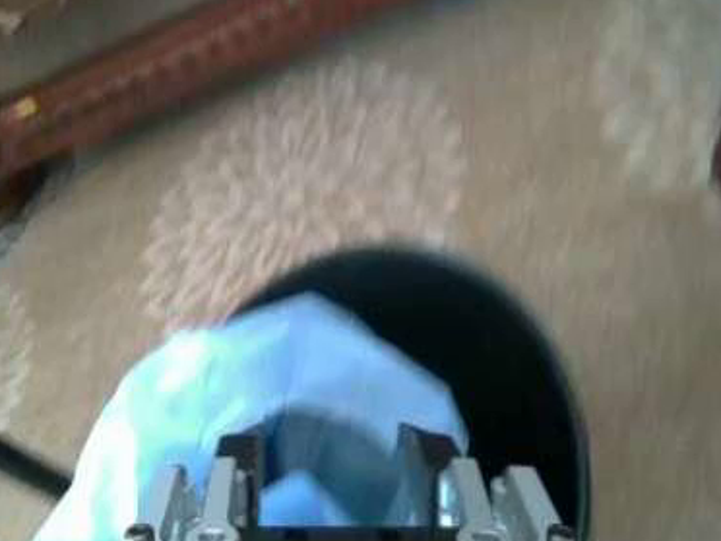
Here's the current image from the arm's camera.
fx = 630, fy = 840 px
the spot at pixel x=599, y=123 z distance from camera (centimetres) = 75.7
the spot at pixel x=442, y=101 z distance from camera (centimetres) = 85.5
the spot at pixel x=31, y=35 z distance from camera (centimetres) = 81.2
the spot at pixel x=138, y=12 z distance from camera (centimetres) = 82.9
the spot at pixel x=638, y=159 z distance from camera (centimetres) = 71.4
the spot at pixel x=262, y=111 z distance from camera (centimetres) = 96.2
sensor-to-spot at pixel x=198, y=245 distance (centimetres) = 83.9
